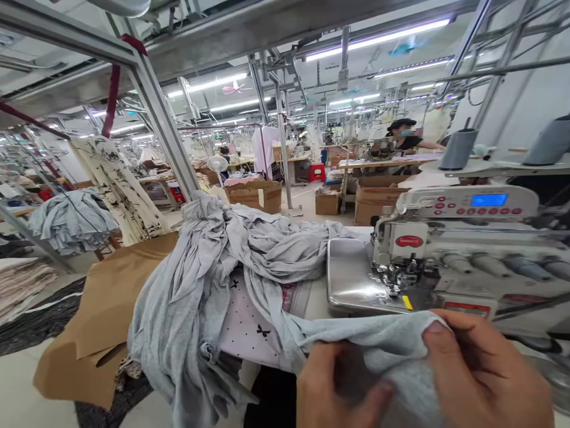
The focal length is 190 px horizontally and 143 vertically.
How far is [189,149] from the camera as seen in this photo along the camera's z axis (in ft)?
16.745

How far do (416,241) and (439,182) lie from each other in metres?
2.099

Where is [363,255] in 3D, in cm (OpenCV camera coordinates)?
(17.1, 12.2, 44.2)

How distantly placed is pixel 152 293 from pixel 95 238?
1.735 m

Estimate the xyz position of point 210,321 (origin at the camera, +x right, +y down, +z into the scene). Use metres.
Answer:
(-0.151, 0.286, 0.358)

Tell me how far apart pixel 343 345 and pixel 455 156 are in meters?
0.573

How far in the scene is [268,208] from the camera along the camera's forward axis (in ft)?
7.403

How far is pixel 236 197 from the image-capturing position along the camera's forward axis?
84.88 inches

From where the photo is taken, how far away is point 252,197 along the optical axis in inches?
81.81

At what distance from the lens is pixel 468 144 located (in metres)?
0.478

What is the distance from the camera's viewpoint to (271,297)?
1.295 feet

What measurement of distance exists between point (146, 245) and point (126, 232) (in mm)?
147

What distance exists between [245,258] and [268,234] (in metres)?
0.109

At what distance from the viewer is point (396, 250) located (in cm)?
30.9

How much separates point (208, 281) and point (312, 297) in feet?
0.844

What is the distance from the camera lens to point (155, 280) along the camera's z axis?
1.354 ft

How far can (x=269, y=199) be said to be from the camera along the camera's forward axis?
7.209 ft

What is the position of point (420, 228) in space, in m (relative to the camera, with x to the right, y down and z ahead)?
(0.194, 0.027, 0.297)
